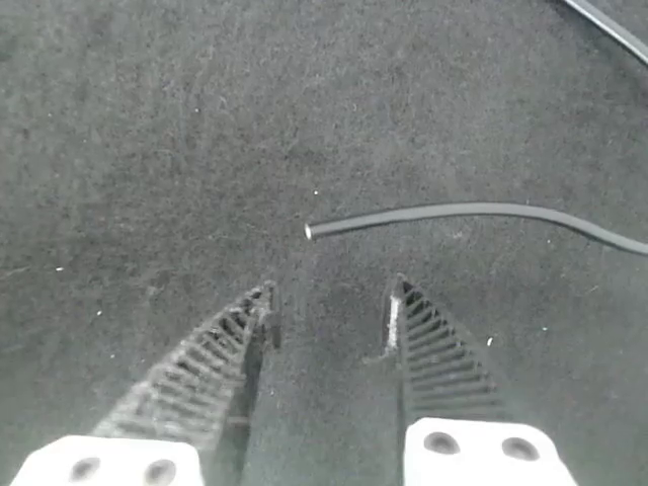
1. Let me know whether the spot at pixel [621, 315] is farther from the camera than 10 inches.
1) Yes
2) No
2) No
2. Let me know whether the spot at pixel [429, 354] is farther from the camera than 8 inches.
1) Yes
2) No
2) No
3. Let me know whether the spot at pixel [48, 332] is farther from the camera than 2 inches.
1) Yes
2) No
1) Yes
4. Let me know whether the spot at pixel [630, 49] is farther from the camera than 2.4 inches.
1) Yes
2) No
1) Yes
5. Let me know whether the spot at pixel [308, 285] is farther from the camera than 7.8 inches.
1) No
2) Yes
1) No
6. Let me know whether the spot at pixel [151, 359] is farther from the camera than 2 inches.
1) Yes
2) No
1) Yes
